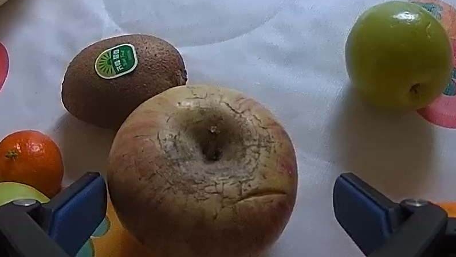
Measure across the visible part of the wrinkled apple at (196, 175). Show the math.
Physical size ≈ 6.0 cm
Opposite edges: (109, 192), (296, 157)
Size in pixels = √((296 - 109)² + (192 - 157)²) = 190 px
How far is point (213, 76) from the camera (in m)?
0.232
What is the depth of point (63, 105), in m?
0.230
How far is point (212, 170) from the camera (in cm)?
12.4
